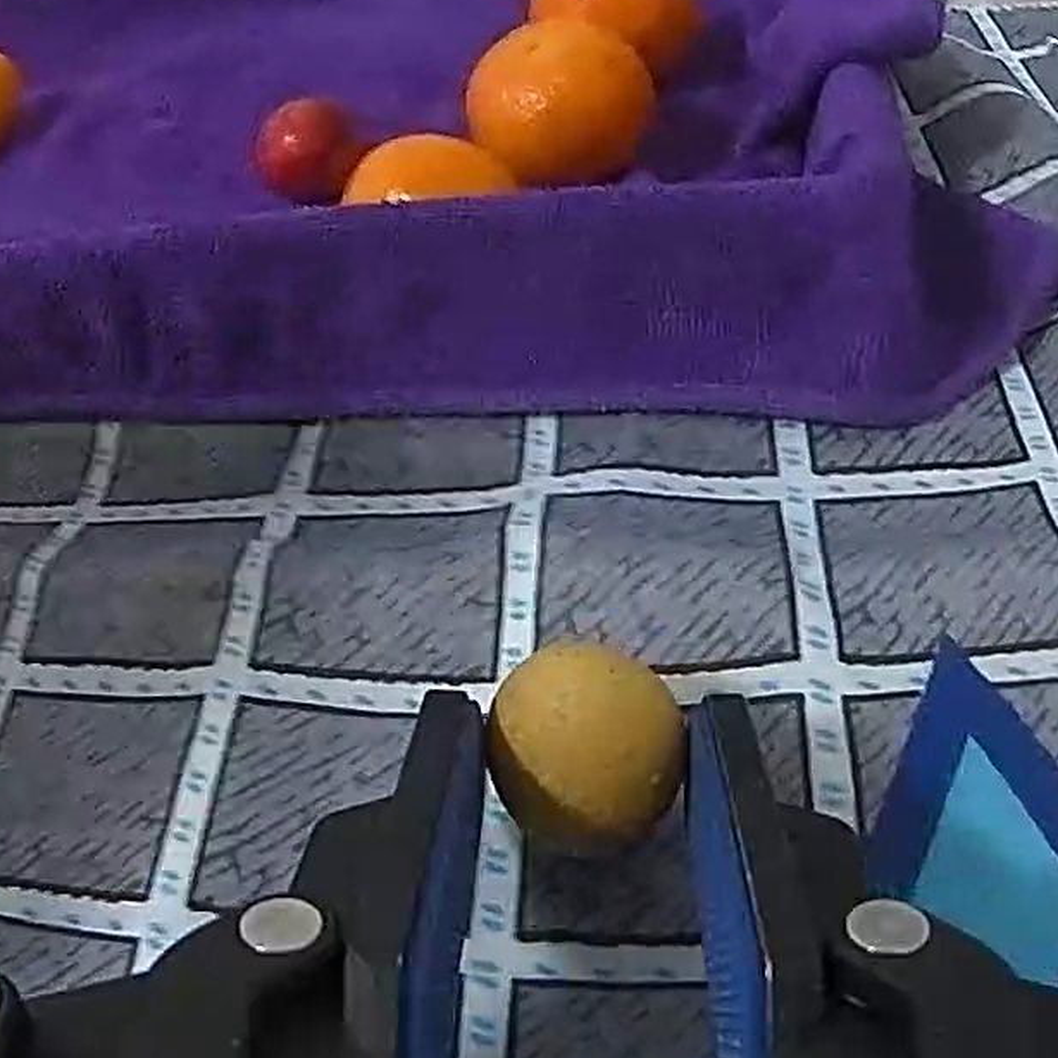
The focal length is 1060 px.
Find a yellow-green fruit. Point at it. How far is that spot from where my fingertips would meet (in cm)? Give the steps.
Where the fingertips would meet: at (593, 750), depth ≈ 12.9 cm
Yellow-green fruit: at (586, 743), depth ≈ 11.2 cm
Ahead = object depth - fingertip depth = 11.2 - 12.9 = -1.7 cm
Right of the fingertips ≈ -0.1 cm
Down from the fingertips ≈ -0.6 cm
Straight-line distance = √(ahead² + right² + down²) = √((-1.7)² + (-0.1)² + (-0.6)²) = 1.8 cm
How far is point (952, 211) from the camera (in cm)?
20.9
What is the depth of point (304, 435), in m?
0.188
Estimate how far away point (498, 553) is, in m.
0.161
